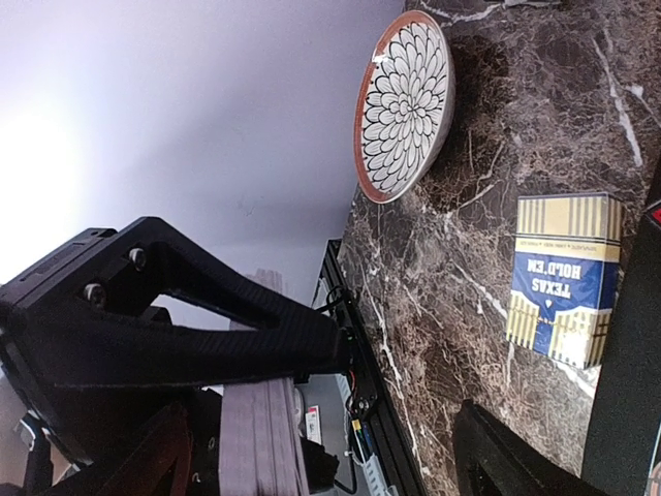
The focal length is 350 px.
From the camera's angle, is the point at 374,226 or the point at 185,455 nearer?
the point at 185,455

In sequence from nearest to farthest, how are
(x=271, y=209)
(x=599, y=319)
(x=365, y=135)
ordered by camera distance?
(x=599, y=319), (x=365, y=135), (x=271, y=209)

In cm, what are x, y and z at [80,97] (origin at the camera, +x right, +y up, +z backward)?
(-34.9, 21.9, -39.9)

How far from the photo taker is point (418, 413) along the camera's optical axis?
0.32 metres

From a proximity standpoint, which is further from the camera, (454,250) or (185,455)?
(454,250)

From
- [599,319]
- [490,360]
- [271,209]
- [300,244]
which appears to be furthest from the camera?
[300,244]

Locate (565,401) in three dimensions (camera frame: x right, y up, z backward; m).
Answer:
(0.145, -0.090, -0.162)

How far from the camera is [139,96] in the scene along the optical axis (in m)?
0.42

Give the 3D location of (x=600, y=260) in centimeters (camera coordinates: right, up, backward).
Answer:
(13.7, -0.6, -13.6)

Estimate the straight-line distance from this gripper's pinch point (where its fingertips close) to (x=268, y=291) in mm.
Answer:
43

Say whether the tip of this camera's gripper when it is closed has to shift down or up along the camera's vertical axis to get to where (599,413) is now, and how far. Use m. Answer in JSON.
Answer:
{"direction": "down", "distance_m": 0.037}

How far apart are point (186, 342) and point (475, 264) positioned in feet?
0.79

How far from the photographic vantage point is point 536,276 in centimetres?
17.8

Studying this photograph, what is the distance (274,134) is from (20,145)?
1.376 ft

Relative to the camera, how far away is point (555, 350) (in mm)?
158

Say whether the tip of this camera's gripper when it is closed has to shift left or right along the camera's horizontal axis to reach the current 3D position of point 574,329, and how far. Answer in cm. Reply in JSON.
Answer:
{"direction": "right", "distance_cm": 13.1}

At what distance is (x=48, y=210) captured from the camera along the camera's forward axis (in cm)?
47.2

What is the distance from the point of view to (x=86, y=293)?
7.5cm

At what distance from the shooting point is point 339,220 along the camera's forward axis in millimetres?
607

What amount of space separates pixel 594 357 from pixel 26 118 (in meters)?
0.69

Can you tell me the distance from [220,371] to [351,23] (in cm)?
49.8

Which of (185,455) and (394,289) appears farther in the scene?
(394,289)

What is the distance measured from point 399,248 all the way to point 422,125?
0.448ft

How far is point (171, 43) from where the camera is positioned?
39.5cm

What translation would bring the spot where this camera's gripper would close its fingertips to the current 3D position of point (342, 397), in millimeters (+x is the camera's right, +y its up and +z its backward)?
(32, -172, -409)

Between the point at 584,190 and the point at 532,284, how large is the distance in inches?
2.52

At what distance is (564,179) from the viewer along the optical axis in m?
0.18
